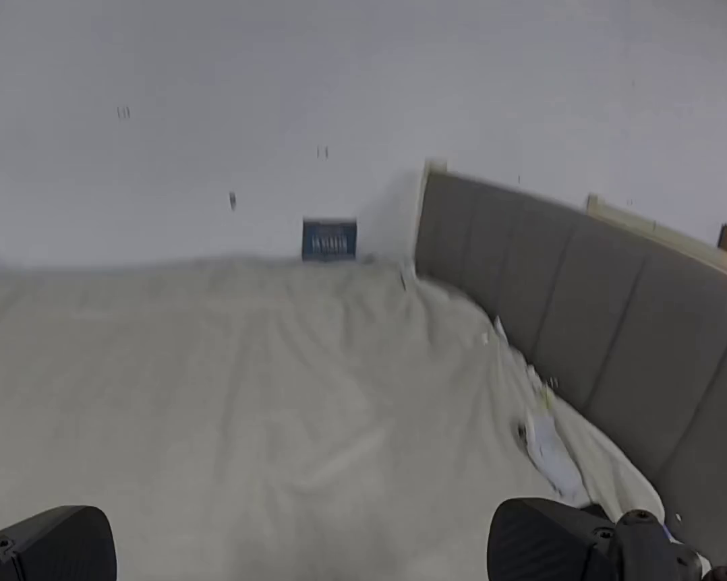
Taking depth into account, the surface at (276, 129) and the surface at (124, 530) are forty-three inches apart.
Measured from the camera, the closer of the surface at (124, 530) and the surface at (155, 143) is the surface at (124, 530).
Subtracting the depth of the surface at (593, 478) from that of the surface at (516, 169) gives thirty-eight inches.
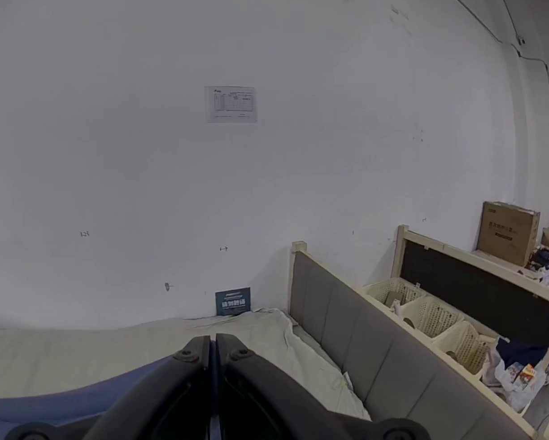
Taking depth into account, the surface at (342, 266) and the surface at (125, 251) are forty-five inches apart.
Measured from the camera, the closer of the surface at (125, 251) and the surface at (250, 230) is the surface at (125, 251).
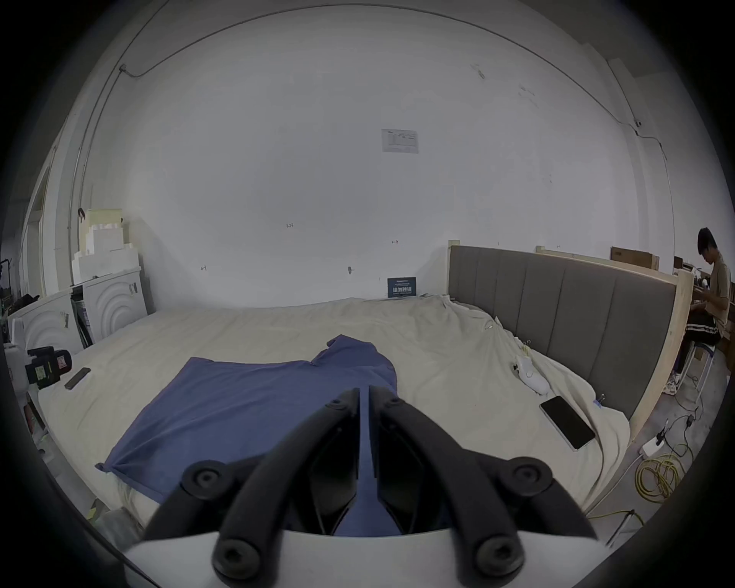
Taking depth into account, the surface at (259, 302) and the surface at (459, 282) are forty-six inches apart.
Measured from the camera, the closer of the surface at (449, 254) and the surface at (187, 356) is the surface at (187, 356).
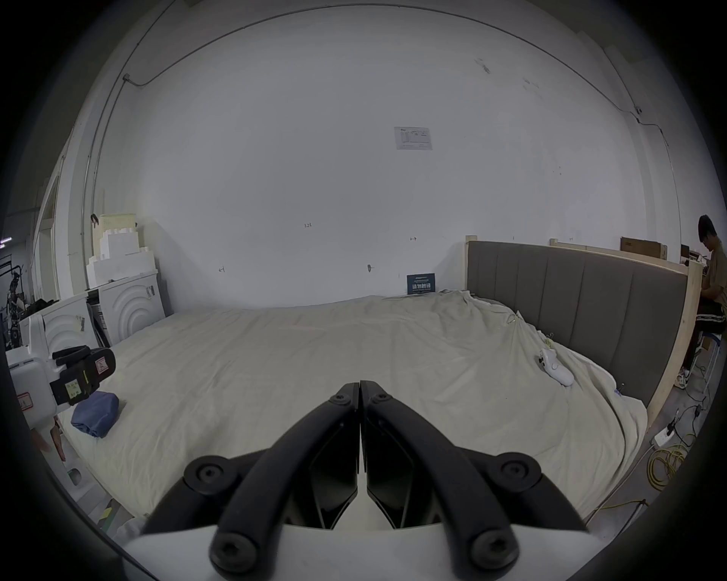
Taking depth into account, the surface at (540, 218) and the surface at (209, 141) are ninety-seven inches apart.
Measured from the camera, the closer of the surface at (209, 141) and the surface at (540, 218) is the surface at (209, 141).
